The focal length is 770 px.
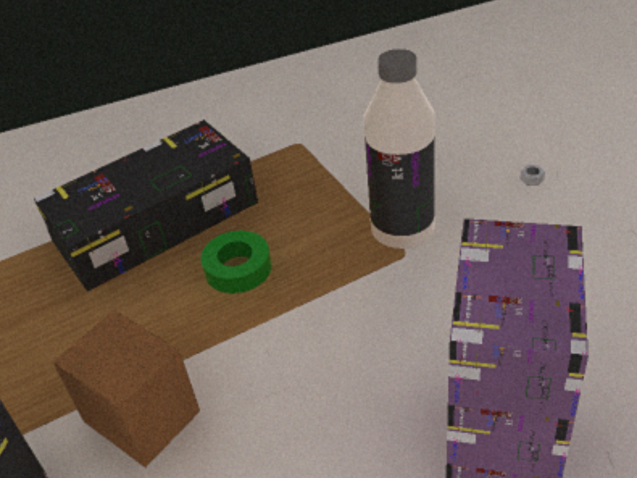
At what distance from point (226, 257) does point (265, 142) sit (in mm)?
186

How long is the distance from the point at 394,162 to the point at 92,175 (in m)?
0.294

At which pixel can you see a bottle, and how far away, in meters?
(400, 154), 0.624 meters

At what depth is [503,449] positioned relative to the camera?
460mm

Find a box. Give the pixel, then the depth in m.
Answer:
(147,202), 0.688 m

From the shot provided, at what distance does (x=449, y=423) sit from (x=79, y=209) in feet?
1.313

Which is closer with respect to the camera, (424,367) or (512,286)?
(512,286)

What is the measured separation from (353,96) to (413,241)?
26.5 cm

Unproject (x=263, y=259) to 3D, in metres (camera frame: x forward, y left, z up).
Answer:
(0.675, 0.048, -0.018)

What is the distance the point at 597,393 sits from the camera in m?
0.567

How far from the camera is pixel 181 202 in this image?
0.703 metres

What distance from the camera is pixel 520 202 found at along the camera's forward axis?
72.8cm

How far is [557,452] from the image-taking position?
45.0 cm

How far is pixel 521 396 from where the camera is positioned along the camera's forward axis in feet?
1.385

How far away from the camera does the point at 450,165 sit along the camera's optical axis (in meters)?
0.779

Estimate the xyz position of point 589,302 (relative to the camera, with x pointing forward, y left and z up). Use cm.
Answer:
(63.0, -21.9, -5.1)

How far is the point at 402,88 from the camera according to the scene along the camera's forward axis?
601 millimetres
